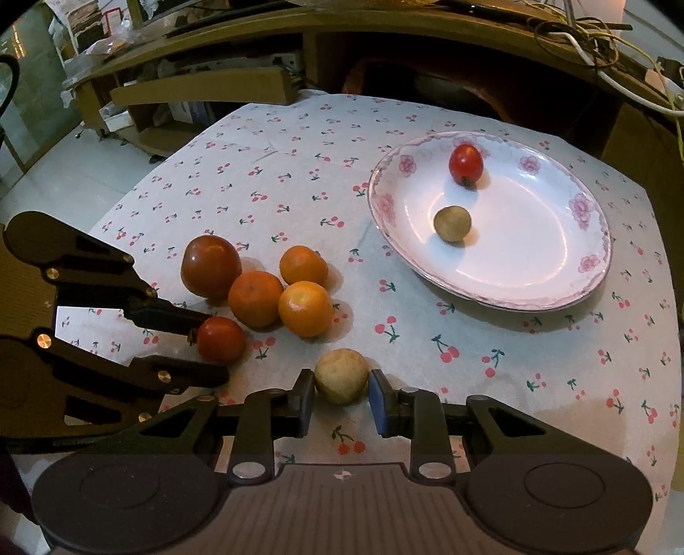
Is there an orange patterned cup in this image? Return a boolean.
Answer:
false
How far away does the surface at (280, 104) sit from the point where this was shot (centimetres)?
Answer:
37.4 cm
Can the camera see the tan round fruit right now? Return a boolean.
Answer:
true
Range to the small red tomato at (220, 339) (centimetres)?
Answer:
16.7 cm
camera distance: the surface at (83, 303) less than the large dark-red tomato? Return a boolean.
Answer:
true
Find a brownish-green round fruit. Give the pixel, then the depth in centimetres.
Answer:
(452, 223), 19.1 cm
